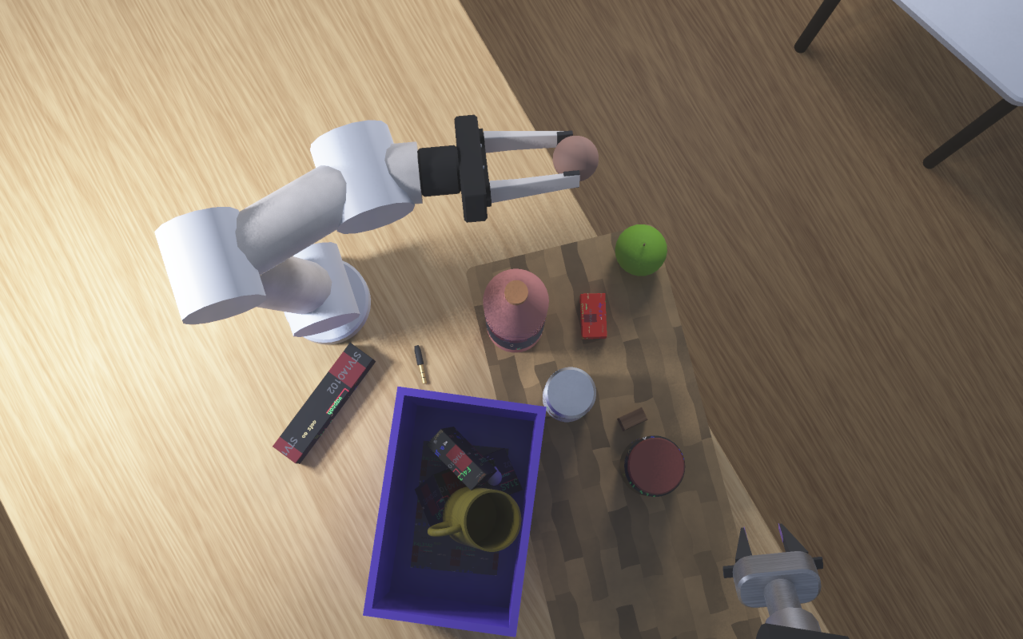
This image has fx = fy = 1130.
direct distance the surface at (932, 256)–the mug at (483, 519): 1.36 m
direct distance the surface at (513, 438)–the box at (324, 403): 0.29 m
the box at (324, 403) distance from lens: 1.68 m
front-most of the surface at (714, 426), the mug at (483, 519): The mug at (483, 519)
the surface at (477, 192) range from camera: 1.34 m
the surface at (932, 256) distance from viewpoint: 2.45 m
